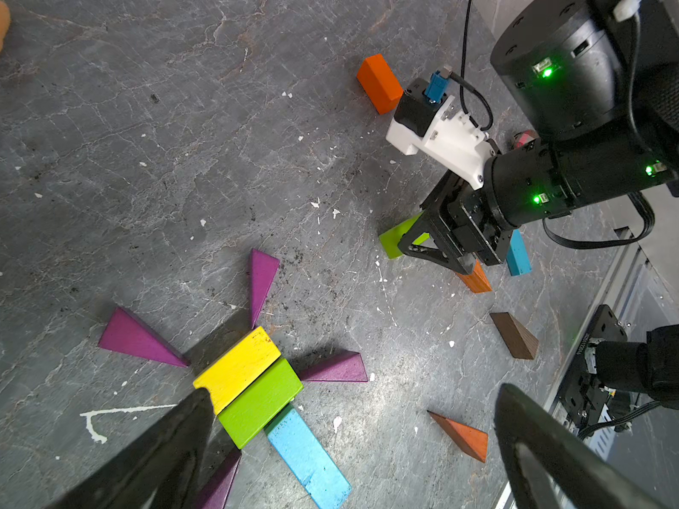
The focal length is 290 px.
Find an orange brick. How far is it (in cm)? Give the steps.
Location: (379, 83)
Edge pixels: (366, 92), (394, 75)
Apparent span = √((394 − 366)² + (92 − 75)²) = 33 px
True span ≈ 4.0 cm
Depth = focal length × true span ÷ apparent span = 290 × 4.0 ÷ 33 = 35.2 cm
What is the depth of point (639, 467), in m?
0.426
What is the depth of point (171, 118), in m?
0.271
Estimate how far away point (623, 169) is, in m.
0.172
